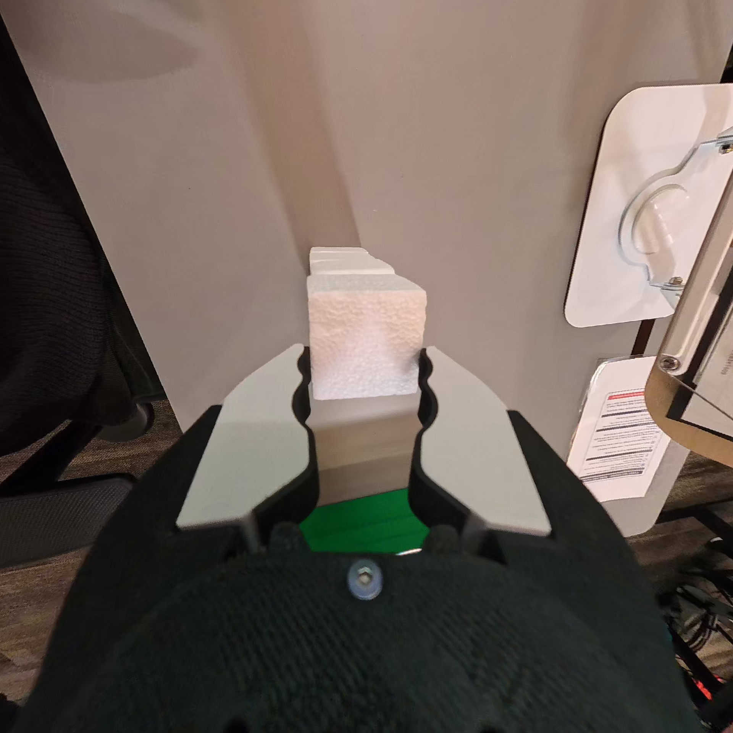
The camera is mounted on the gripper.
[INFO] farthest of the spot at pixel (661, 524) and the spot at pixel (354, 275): The spot at pixel (661, 524)
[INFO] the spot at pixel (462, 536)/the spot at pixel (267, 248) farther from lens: The spot at pixel (267, 248)
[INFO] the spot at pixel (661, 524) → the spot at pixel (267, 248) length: 108.2 in
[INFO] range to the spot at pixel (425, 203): 11.6 in
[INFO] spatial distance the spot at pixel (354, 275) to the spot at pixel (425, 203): 7.5 in
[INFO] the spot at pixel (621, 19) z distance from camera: 10.1 in
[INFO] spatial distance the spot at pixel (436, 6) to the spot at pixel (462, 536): 14.1 in
